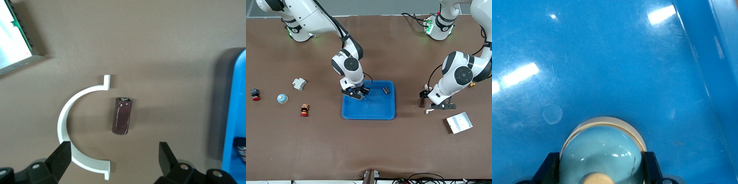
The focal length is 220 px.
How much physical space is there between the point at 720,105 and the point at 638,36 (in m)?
0.076

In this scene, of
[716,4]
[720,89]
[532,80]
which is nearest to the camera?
[716,4]

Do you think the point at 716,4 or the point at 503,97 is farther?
the point at 503,97

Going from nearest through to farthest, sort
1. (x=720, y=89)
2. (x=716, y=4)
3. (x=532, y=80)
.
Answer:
(x=716, y=4) → (x=720, y=89) → (x=532, y=80)

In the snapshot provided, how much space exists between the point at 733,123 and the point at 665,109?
4.6 centimetres

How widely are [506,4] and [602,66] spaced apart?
86 mm

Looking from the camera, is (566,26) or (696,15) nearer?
(696,15)

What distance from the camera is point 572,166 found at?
138mm

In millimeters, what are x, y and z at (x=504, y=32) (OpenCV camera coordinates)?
(-84, -45, 166)

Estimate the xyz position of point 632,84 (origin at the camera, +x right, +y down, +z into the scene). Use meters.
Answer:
(0.013, -0.006, 0.166)

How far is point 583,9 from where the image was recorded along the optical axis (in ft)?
0.526

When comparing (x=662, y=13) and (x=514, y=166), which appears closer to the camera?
(x=662, y=13)

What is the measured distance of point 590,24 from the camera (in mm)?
161

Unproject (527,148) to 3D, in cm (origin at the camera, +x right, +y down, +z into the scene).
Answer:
(-6.9, 4.5, 17.8)

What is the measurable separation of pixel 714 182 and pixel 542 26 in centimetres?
17.5

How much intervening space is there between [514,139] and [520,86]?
0.043 meters

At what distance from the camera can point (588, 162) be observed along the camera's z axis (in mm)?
135

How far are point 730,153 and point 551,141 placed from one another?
0.135m

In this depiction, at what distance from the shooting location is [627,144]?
0.143m

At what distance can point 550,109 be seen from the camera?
0.172m

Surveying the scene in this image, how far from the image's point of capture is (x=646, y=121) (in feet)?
0.555

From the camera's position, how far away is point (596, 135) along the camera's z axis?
143mm

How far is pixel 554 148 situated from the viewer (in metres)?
0.177
